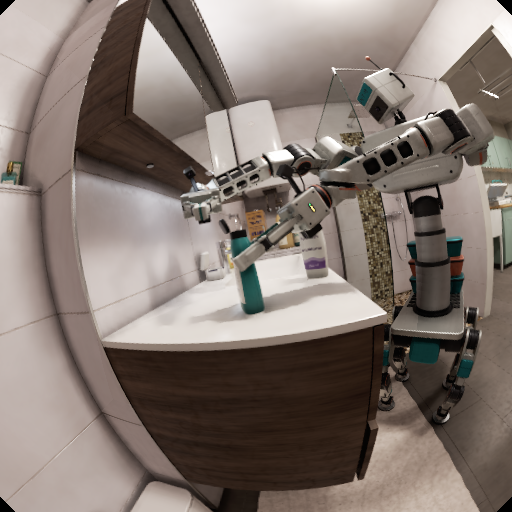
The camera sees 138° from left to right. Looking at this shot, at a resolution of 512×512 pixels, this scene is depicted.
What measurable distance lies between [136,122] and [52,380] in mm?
592

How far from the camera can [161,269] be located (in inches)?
23.87

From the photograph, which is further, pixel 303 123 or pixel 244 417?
pixel 303 123

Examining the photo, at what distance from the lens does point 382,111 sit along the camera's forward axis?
0.604m

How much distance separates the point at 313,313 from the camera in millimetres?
316

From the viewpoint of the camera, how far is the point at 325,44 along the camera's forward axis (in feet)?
3.658

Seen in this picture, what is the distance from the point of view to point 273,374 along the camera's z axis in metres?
0.278

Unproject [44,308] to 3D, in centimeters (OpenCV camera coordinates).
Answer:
(-49.1, 12.2, 30.5)

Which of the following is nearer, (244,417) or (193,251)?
(244,417)

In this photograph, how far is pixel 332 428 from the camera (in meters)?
0.276

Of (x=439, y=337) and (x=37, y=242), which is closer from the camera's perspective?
(x=37, y=242)

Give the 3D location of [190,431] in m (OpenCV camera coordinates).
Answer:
(-0.135, 0.362, 0.317)

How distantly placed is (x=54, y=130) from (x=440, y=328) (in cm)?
133.7

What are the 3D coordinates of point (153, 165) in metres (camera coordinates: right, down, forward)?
(-0.288, -0.254, 0.510)

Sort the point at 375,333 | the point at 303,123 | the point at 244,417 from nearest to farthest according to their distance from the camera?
the point at 375,333
the point at 244,417
the point at 303,123

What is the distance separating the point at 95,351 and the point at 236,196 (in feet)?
3.346

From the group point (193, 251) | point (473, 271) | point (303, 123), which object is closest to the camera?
point (193, 251)

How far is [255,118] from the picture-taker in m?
1.904

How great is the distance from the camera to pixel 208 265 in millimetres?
932

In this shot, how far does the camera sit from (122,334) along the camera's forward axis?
1.142 ft

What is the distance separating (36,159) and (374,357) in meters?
0.906

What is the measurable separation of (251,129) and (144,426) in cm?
234.1

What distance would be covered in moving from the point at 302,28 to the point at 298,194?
5.827 feet
